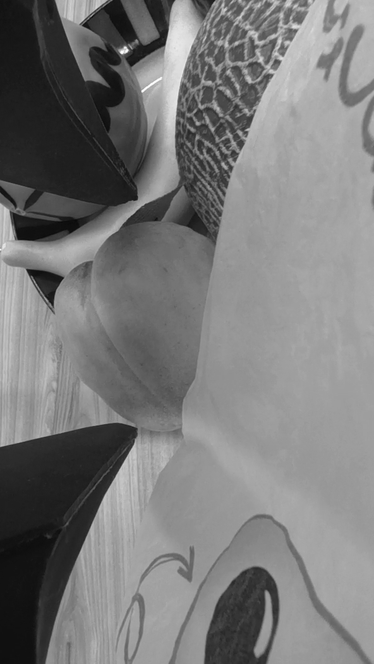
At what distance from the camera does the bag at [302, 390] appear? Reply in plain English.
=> Along the camera's viewing axis, the bag at [302, 390] is 8 cm out.
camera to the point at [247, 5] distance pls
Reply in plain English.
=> From the lens, the point at [247, 5] is about 10 cm away.
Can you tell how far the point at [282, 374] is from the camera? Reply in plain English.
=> The range from the camera to the point at [282, 374] is 8 cm.
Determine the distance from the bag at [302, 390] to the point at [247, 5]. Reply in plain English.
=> The point at [247, 5] lies at a distance from the bag at [302, 390] of about 10 cm.
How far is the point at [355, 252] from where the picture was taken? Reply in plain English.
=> The camera is separated from the point at [355, 252] by 6 cm.
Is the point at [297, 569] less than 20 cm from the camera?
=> Yes
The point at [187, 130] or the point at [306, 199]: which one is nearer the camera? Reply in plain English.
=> Checking the point at [187, 130] against the point at [306, 199], the one with less depth is the point at [306, 199].
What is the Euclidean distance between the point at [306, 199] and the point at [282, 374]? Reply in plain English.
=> Going straight from the point at [306, 199] to the point at [282, 374] covers 3 cm.
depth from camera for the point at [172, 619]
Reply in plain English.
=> Relative to the camera, the point at [172, 619] sits at a depth of 10 cm.
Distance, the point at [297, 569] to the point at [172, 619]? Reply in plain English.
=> Taking depth into account, the point at [297, 569] and the point at [172, 619] are 4 cm apart.
